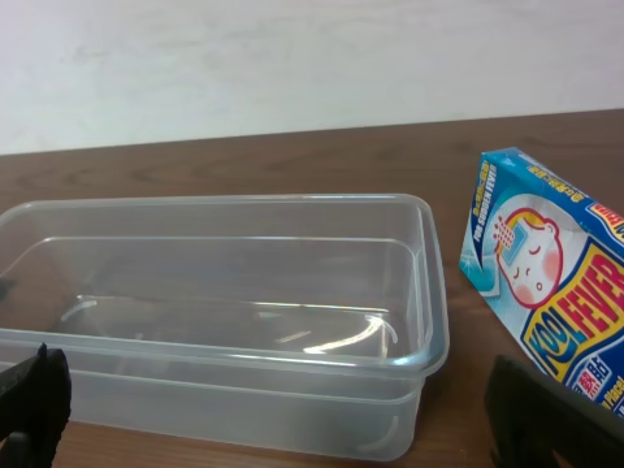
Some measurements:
For this image, determine the depth of the blue box seen at 586,306. [m]

0.22 m

Which way, and how far, should the hand shift sideways to be centered on the blue box seen at 586,306? [m]

right 0.16 m

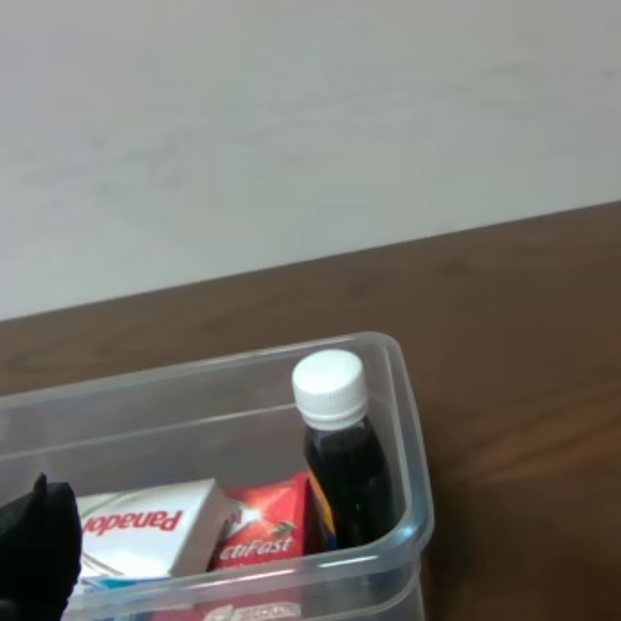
For this image, determine the depth of the bottle seen at 341,467. [m]

0.23 m

Which way, and how far, should the hand shift sideways to be centered on the bottle seen at 341,467? [m]

left 0.01 m

